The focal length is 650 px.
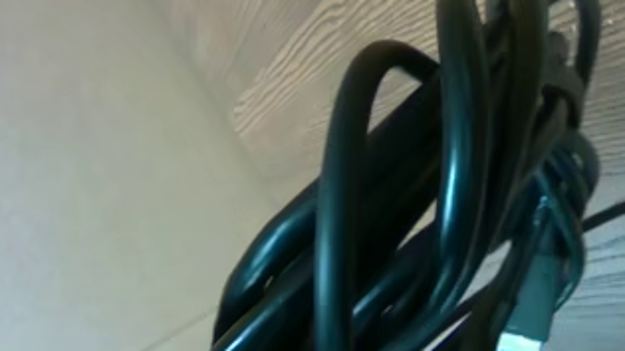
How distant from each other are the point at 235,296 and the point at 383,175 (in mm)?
32

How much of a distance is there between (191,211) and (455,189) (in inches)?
33.33

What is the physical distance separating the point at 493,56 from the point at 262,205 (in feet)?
2.766

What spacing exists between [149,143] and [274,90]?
32.0 cm

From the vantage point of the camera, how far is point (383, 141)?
4.07 inches

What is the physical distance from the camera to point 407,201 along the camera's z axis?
103 mm

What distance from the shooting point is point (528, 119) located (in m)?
0.100

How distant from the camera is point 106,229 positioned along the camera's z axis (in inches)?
35.14

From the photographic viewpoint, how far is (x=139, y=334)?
2.905 ft

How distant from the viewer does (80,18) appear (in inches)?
36.14

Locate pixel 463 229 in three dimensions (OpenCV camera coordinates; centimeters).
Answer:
(2.3, 0.8, 9.5)

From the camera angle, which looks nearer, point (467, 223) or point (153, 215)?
point (467, 223)

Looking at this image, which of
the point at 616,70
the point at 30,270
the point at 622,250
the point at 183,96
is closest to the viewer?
the point at 616,70

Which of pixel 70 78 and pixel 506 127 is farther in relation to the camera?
pixel 70 78

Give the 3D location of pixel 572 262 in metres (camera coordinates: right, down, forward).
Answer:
(0.057, 0.019, 0.135)

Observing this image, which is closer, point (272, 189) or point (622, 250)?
point (622, 250)

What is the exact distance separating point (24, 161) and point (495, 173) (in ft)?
2.861

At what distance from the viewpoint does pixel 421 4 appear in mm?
350

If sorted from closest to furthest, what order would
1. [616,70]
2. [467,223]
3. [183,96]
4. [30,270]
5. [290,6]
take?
[467,223] < [616,70] < [290,6] < [30,270] < [183,96]

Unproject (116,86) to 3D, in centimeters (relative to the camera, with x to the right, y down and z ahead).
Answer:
(-25.7, -11.9, 91.7)

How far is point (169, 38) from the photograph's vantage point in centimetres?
93.8

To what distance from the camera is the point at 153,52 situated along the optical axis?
0.932m

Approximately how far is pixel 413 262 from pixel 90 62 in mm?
884
